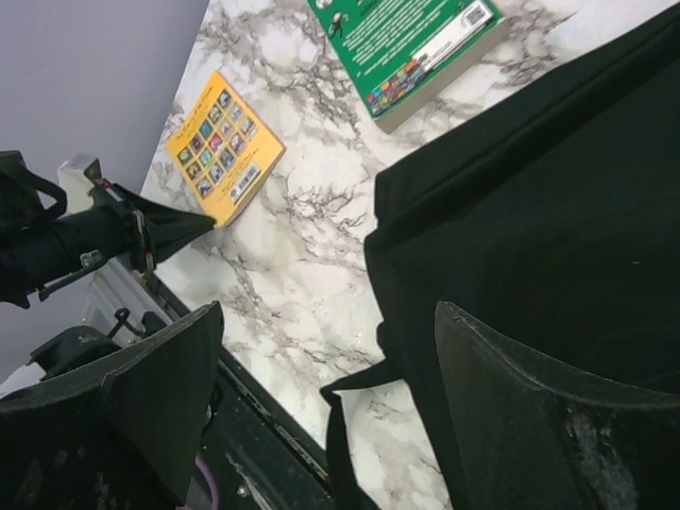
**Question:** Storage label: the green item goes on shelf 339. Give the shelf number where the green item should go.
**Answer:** The green item should go on shelf 339.

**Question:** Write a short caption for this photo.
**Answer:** A robot's view of two books and a black fabric item on a marble-patterned surface.

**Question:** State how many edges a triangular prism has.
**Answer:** Nine edges

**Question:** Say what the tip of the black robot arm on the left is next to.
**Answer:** The tip of the robot arm is next to the yellow book.

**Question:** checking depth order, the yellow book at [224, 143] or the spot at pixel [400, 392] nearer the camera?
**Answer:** the spot at pixel [400, 392]

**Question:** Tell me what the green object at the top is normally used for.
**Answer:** Reading

